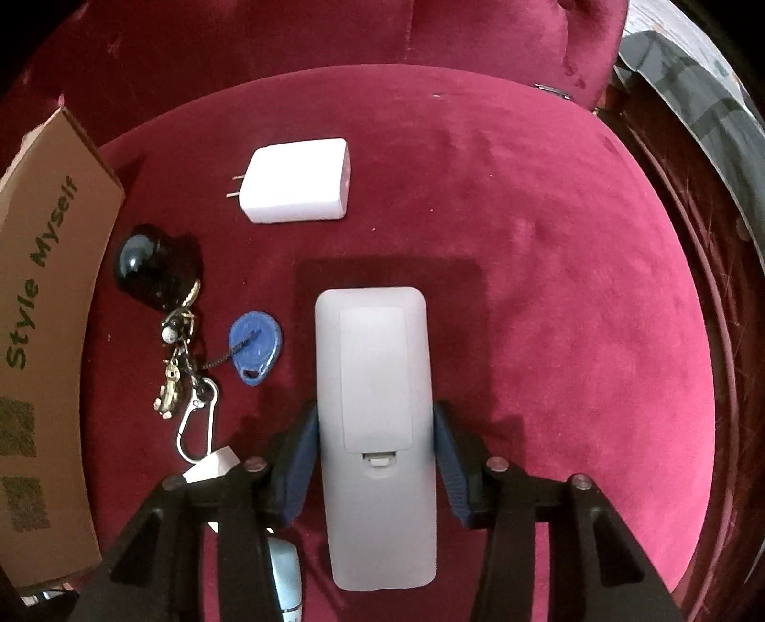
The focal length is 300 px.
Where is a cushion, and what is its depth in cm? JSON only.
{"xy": [550, 287], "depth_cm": 13.5}
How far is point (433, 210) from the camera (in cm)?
14.4
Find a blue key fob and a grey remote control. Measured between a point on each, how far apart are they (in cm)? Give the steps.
Blue key fob: at (256, 347), depth: about 12.4 cm
Grey remote control: at (373, 345), depth: about 10.7 cm
Gap in the image plane: about 5.3 cm
Depth gap = 12.4 - 10.7 = 1.7 cm
Total distance = sqrt(gap in the image plane^2 + depth gap^2) = sqrt(5.3^2 + 1.7^2) = 5.6 cm
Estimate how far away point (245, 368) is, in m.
0.123
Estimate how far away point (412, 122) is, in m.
0.166
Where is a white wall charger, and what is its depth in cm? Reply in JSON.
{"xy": [297, 182], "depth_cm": 12.1}
